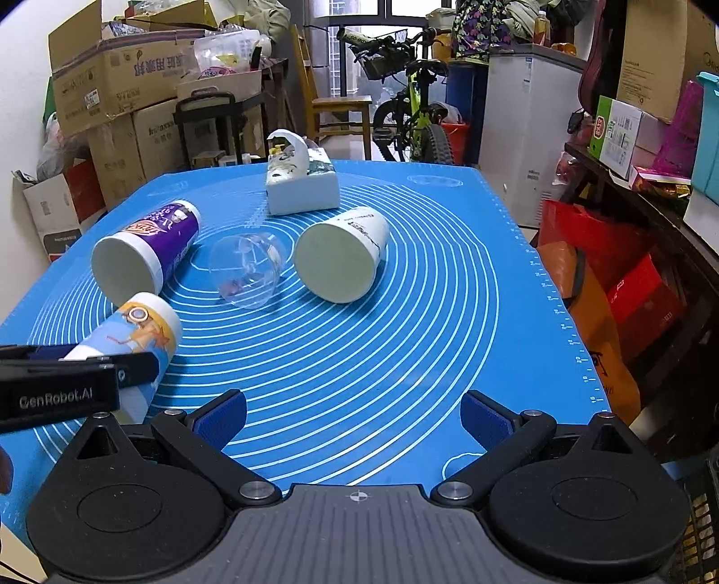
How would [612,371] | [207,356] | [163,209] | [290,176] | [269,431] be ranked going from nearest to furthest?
[269,431]
[207,356]
[163,209]
[290,176]
[612,371]

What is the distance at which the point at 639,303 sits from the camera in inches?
21.78

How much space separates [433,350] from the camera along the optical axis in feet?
0.78

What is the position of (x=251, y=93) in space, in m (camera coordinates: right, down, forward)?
(-0.298, -0.631, 0.765)

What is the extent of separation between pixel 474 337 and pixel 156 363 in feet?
0.72

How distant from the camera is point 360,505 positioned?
53mm

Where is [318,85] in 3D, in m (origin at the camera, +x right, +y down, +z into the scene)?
(-0.259, -1.562, 1.875)

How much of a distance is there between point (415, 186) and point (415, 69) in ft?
1.76

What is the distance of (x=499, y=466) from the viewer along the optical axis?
64 mm

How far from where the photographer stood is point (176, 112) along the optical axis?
67.1 centimetres

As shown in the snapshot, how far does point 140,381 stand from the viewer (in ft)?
0.51

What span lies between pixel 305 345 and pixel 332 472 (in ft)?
0.32

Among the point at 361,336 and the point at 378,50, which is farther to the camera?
the point at 378,50

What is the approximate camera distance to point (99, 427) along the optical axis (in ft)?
0.22

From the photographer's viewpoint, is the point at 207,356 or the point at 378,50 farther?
the point at 378,50

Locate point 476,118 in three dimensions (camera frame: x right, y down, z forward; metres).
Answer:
(0.707, -1.178, 1.663)

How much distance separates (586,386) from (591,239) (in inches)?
31.67

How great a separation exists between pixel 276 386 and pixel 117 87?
0.85 m

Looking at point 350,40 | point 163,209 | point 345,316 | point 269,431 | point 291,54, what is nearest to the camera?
point 269,431

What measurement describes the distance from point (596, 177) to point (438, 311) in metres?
1.05

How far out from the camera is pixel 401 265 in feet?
1.04

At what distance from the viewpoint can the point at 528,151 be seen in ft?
3.59
